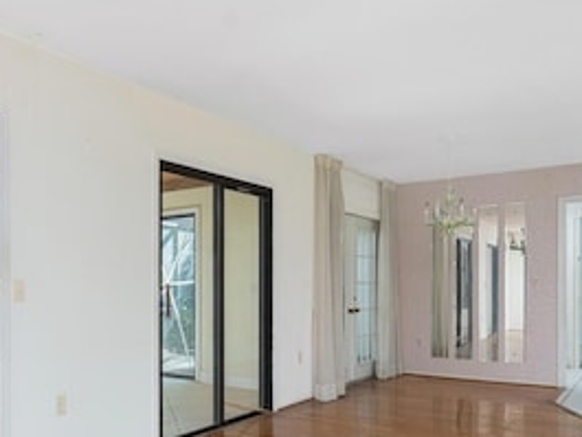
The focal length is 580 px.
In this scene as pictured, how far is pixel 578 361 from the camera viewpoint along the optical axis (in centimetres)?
900

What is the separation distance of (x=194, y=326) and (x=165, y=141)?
2.07m

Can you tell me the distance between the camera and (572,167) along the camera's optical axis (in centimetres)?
743

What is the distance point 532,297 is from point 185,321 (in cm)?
419

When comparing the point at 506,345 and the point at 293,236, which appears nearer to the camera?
the point at 293,236

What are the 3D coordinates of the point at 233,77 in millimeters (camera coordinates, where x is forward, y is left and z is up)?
(3984, 416, 907)

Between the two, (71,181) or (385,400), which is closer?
(71,181)

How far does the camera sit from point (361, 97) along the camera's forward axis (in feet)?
15.0

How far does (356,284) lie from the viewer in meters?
7.48

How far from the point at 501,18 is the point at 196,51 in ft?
5.27

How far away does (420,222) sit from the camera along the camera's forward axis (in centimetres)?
808

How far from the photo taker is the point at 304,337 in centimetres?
594

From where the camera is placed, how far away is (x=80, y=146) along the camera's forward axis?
11.6 ft

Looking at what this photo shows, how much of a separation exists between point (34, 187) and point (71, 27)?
886mm

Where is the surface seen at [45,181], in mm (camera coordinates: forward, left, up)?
(3266, 1452, 219)

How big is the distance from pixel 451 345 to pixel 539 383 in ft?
3.41

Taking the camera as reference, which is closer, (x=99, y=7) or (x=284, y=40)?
(x=99, y=7)

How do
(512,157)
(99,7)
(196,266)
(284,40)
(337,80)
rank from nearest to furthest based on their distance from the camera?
(99,7) < (284,40) < (337,80) < (196,266) < (512,157)

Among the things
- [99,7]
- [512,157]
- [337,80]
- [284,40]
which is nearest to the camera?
[99,7]

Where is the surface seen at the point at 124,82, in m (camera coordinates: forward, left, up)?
(3.92, 1.15, 0.90)

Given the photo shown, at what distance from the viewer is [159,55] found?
139 inches

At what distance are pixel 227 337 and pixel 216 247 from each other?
3.96 ft

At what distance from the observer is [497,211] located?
7.74 metres
